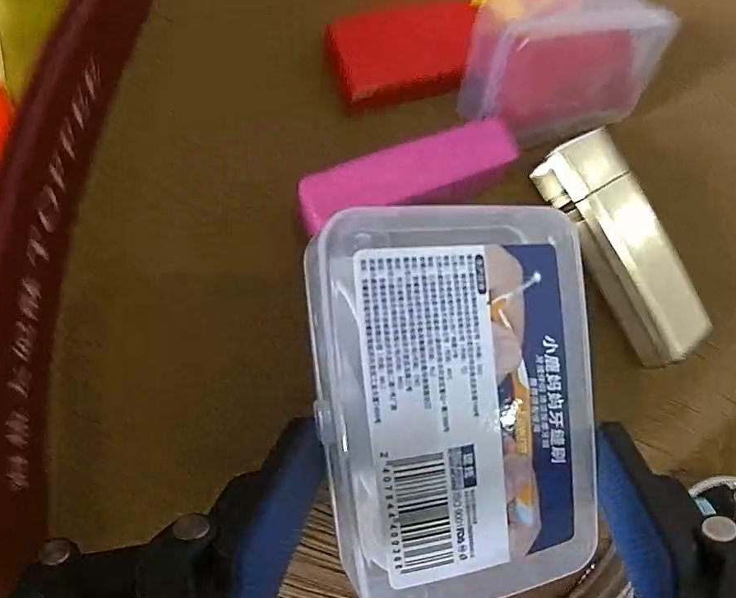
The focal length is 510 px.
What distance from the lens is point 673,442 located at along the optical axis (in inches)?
5.95

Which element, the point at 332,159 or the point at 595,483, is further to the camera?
the point at 332,159

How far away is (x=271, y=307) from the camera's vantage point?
0.139 m

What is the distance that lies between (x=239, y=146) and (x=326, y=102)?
3.0 centimetres

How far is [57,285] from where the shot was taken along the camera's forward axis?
12.6 centimetres

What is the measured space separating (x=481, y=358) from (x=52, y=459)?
12.4cm

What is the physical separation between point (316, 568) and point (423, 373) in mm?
74

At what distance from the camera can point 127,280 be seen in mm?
134

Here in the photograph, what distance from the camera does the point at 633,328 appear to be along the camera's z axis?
0.144 meters

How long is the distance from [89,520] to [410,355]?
0.358 ft

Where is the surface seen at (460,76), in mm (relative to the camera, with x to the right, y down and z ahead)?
(27, -71, 148)

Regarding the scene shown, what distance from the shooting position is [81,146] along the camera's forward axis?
0.408 feet

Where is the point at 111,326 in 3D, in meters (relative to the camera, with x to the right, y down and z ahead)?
(-0.074, 0.008, 0.132)

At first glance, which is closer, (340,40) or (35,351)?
(35,351)

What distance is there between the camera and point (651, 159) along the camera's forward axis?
0.543 ft

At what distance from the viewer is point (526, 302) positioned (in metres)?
0.107

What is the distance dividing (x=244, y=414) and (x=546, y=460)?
0.261 ft

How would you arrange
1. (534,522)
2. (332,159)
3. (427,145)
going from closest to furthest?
(534,522), (427,145), (332,159)

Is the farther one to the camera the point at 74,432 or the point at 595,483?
the point at 74,432

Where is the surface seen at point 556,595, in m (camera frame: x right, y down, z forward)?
(0.057, 0.099, 0.137)

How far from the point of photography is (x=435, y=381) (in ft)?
0.332

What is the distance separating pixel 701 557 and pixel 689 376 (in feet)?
0.378

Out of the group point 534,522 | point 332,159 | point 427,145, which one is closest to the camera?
point 534,522
